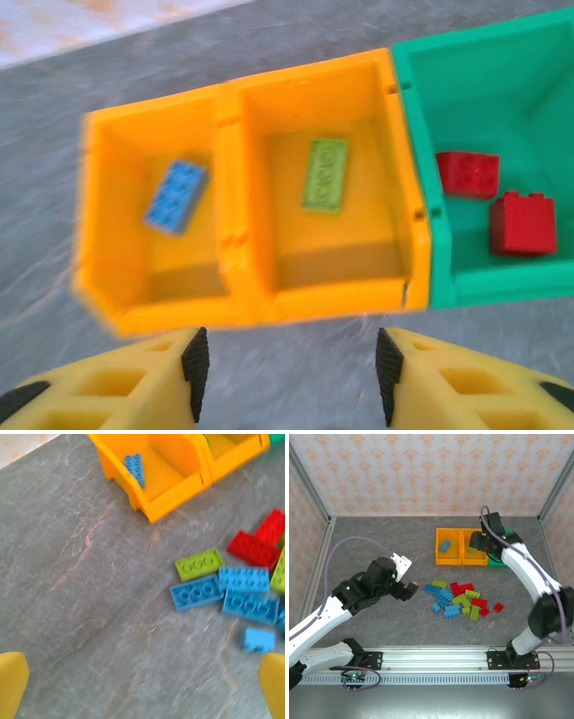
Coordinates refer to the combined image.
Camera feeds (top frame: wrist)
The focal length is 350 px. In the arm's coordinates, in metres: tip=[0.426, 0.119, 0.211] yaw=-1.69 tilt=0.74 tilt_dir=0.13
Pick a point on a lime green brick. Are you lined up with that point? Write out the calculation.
Lime green brick: pixel (325, 174)
Spot straight below the gripper: (346, 318)
Error right in the picture: about -0.012 m
Error up in the picture: about 0.119 m
Picture right, in the arm's axes = (cos(yaw), sin(yaw)) = (cos(-1.69), sin(-1.69)) = (-0.119, -0.993)
Picture up, in the arm's axes = (-sin(yaw), cos(yaw)) = (0.993, -0.119)
Move = error right * picture right + error up * picture up = -0.012 * (-0.119, -0.993) + 0.119 * (0.993, -0.119) = (0.120, -0.002) m
Goal = tip + move = (0.426, 0.119) + (0.120, -0.002) = (0.546, 0.117) m
Distance to move = sqrt(0.120^2 + (-0.002)^2) = 0.120 m
Lined up (within 0.02 m)? 0.120 >= 0.02, so no
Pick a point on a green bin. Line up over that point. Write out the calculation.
Green bin: pixel (466, 54)
Spot straight below the gripper: (346, 318)
Error right in the picture: about 0.095 m
Error up in the picture: about 0.180 m
Picture right, in the arm's axes = (cos(yaw), sin(yaw)) = (cos(-1.69), sin(-1.69)) = (-0.119, -0.993)
Picture up, in the arm's axes = (-sin(yaw), cos(yaw)) = (0.993, -0.119)
Move = error right * picture right + error up * picture up = 0.095 * (-0.119, -0.993) + 0.180 * (0.993, -0.119) = (0.167, -0.116) m
Goal = tip + move = (0.426, 0.119) + (0.167, -0.116) = (0.593, 0.003) m
Distance to move = sqrt(0.167^2 + (-0.116)^2) = 0.203 m
Lined up to begin with (within 0.02 m)? 0.203 >= 0.02, so no
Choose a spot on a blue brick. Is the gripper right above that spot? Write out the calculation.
Blue brick: pixel (176, 195)
Spot straight below the gripper: (346, 318)
Error right in the picture: about -0.144 m
Error up in the picture: about 0.105 m
Picture right, in the arm's axes = (cos(yaw), sin(yaw)) = (cos(-1.69), sin(-1.69)) = (-0.119, -0.993)
Picture up, in the arm's axes = (-sin(yaw), cos(yaw)) = (0.993, -0.119)
Move = error right * picture right + error up * picture up = -0.144 * (-0.119, -0.993) + 0.105 * (0.993, -0.119) = (0.121, 0.130) m
Goal = tip + move = (0.426, 0.119) + (0.121, 0.130) = (0.547, 0.249) m
Distance to move = sqrt(0.121^2 + 0.130^2) = 0.178 m
Lined up (within 0.02 m)? 0.178 >= 0.02, so no
